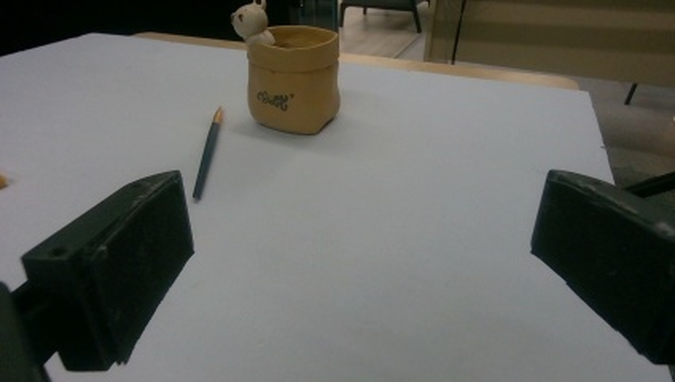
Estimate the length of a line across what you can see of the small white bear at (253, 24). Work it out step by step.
Physical size ≈ 2.7 cm
Edge pixels: (234, 29), (267, 21)
Size in pixels = sqrt((267 - 234)^2 + (29 - 21)^2) = 34 px
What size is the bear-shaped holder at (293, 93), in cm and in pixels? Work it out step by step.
Physical size ≈ 7.6 cm
Edge pixels: (249, 80), (336, 80)
Size in pixels = 336 - 249 = 87 px
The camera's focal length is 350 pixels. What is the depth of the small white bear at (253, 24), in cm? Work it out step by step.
Distance = focal length * physical size / size in pixels = 350 * 2.7 / 34 = 27.8 cm
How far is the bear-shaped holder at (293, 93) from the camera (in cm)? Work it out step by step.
Distance = focal length * physical size / size in pixels = 350 * 7.6 / 87 = 30.6 cm
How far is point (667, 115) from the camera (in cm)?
179.2
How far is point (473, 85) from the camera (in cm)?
39.3
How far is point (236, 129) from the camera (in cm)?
32.7
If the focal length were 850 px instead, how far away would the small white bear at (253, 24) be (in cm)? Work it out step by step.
Distance = focal length * physical size / size in pixels = 850 * 2.7 / 34 = 67.5 cm
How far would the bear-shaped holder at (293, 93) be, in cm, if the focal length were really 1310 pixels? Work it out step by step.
Distance = focal length * physical size / size in pixels = 1310 * 7.6 / 87 = 114.4 cm
